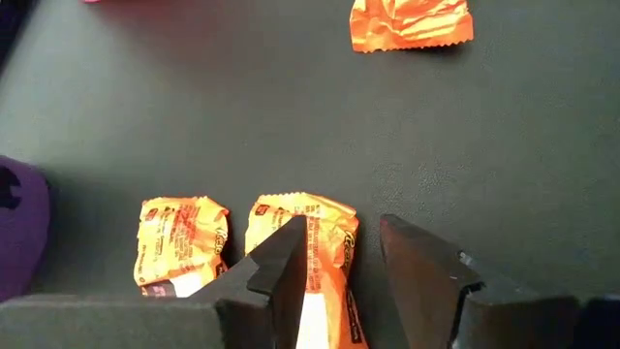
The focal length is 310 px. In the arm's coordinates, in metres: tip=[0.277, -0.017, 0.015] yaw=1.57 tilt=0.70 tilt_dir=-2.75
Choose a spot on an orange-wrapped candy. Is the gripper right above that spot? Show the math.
Orange-wrapped candy: pixel (325, 237)
Going straight down, the gripper lands at: (348, 236)
Gap right in the image ≈ -0.009 m
Gap up in the image ≈ -0.001 m
Image right, in the arm's axes = (cos(yaw), sin(yaw)) = (cos(1.57), sin(1.57)) = (0.001, 1.000)
Image up, in the arm's axes = (-sin(yaw), cos(yaw)) = (-1.000, 0.001)
Move = gap right * image right + gap up * image up = -0.009 * (0.001, 1.000) + (-0.001) * (-1.000, 0.001) = (0.001, -0.009) m
Target = tip + move = (0.277, -0.017) + (0.001, -0.009) = (0.278, -0.026) m
Distance to move = sqrt(0.001^2 + (-0.009)^2) = 0.009 m
Lined up (within 0.02 m)? 0.009 < 0.02, so yes
